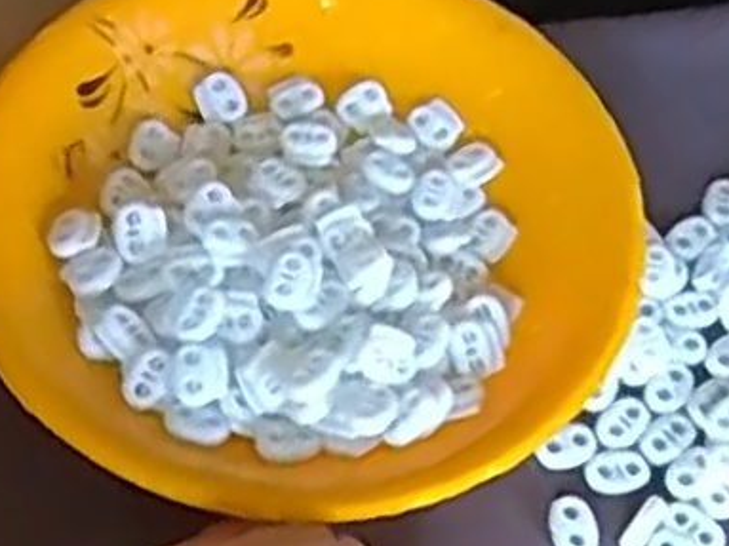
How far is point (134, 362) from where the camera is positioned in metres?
0.416

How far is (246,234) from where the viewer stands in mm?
445

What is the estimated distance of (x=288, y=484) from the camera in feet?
1.294

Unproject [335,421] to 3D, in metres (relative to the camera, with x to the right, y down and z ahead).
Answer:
(-0.010, 0.050, 0.407)

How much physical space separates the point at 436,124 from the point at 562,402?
141 millimetres

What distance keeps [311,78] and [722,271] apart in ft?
0.598

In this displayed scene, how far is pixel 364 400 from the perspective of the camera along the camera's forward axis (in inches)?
16.12

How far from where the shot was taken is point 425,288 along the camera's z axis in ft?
1.467

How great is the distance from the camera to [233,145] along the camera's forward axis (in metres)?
0.488

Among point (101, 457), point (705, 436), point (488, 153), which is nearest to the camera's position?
point (101, 457)

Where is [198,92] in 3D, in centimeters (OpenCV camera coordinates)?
(-6.8, -7.4, 50.3)

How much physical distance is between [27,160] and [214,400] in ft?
0.404

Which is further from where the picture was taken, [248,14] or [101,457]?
[248,14]

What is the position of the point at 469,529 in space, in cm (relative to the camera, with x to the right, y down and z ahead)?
(3.6, 8.9, 42.1)

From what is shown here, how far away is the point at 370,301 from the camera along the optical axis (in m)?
0.437

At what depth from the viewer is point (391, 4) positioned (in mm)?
516

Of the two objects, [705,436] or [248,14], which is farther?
[248,14]

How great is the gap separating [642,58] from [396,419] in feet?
0.773

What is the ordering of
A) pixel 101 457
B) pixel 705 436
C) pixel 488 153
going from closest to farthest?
pixel 101 457, pixel 705 436, pixel 488 153

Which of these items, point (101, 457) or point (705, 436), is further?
point (705, 436)

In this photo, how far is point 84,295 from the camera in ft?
1.424

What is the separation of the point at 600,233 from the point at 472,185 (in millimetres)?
58

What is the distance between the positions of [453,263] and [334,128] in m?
0.079
